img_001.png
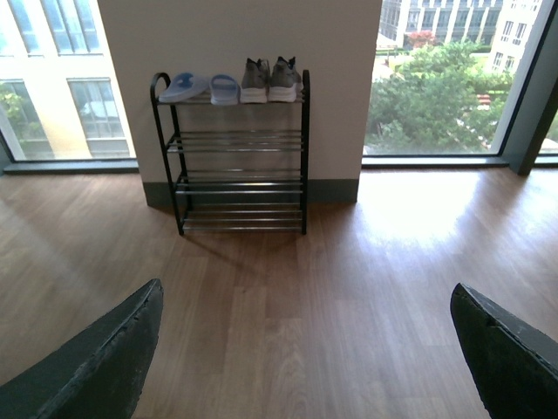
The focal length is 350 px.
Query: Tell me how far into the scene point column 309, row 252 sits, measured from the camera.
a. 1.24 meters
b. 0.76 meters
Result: a
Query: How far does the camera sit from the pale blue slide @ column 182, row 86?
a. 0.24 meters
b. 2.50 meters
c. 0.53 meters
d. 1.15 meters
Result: d
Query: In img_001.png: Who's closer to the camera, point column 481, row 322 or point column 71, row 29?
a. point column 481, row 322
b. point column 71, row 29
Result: a
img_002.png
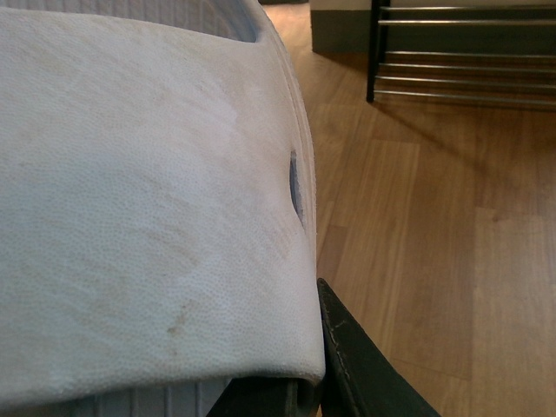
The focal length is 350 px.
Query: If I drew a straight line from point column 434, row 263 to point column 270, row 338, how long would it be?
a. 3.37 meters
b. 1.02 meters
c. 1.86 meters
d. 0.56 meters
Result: d
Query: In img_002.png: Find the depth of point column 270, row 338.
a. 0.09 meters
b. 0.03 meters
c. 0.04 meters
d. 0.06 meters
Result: d
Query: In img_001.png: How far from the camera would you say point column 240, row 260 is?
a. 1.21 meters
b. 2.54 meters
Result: a
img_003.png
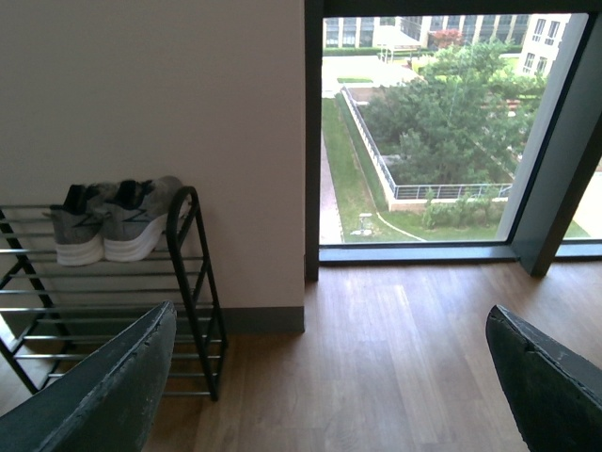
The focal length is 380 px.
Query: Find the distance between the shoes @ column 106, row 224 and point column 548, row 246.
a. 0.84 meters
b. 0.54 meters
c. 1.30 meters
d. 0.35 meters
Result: c
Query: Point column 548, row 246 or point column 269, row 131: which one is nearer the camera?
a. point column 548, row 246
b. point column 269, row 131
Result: b
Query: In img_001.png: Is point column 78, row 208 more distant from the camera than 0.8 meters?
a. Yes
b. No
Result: a
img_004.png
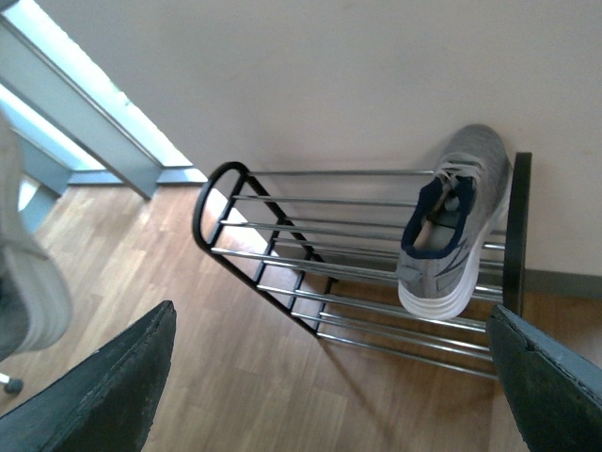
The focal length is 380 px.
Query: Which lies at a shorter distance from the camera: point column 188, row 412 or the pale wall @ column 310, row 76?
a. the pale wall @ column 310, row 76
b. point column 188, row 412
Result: a
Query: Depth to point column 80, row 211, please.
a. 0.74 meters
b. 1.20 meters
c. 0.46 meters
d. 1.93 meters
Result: d
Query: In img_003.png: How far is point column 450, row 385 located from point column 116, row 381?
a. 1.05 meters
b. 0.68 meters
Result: a
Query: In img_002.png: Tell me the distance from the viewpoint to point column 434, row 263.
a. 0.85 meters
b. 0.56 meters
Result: b
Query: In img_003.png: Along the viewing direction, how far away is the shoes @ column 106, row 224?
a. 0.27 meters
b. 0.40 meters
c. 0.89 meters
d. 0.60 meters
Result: d
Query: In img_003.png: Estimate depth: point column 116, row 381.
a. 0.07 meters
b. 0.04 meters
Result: a
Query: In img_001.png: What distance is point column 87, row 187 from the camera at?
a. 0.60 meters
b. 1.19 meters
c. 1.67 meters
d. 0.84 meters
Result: c
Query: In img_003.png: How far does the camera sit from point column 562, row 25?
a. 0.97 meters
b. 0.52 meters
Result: a
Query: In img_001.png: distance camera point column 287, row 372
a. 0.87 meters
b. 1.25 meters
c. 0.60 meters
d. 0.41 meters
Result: a
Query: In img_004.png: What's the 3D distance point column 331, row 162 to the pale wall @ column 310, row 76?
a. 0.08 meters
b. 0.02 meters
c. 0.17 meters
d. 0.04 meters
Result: c
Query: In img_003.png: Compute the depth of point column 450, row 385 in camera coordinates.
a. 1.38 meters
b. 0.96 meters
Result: b
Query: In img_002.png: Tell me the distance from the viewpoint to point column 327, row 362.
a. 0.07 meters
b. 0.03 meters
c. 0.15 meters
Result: a
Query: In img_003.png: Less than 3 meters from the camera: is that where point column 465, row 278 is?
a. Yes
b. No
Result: a
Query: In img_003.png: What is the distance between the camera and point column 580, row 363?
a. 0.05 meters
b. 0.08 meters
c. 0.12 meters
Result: b
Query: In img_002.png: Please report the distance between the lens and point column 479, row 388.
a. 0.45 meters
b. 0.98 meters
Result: a
